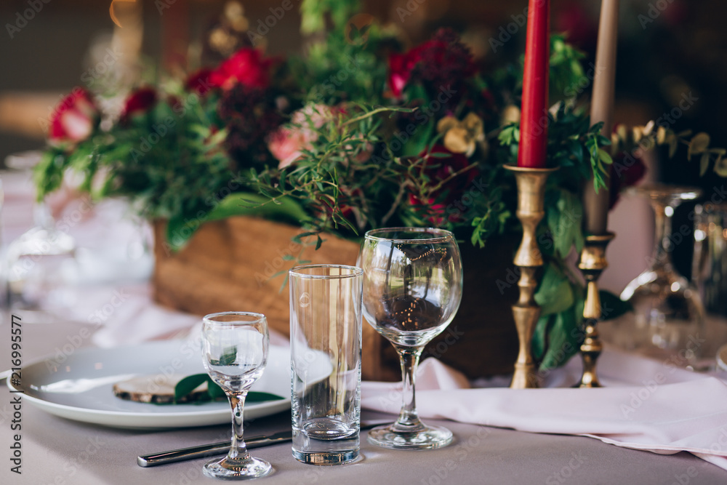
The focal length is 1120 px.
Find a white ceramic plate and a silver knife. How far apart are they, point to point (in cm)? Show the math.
White ceramic plate: at (127, 362), depth ≈ 106.6 cm
Silver knife: at (224, 448), depth ≈ 88.3 cm
Offset across the image ≈ 12.5 cm
Depth offset = 106.6 − 88.3 = 18.3 cm
Distance = √(offset across the image² + depth offset²) = √(12.5² + 18.3²) = 22.2 cm
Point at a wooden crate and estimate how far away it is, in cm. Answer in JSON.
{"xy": [264, 251], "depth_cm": 117.2}
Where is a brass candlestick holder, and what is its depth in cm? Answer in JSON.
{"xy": [527, 268], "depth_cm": 97.5}
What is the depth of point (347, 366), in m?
0.857
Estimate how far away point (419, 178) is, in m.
0.994
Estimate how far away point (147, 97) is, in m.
1.430
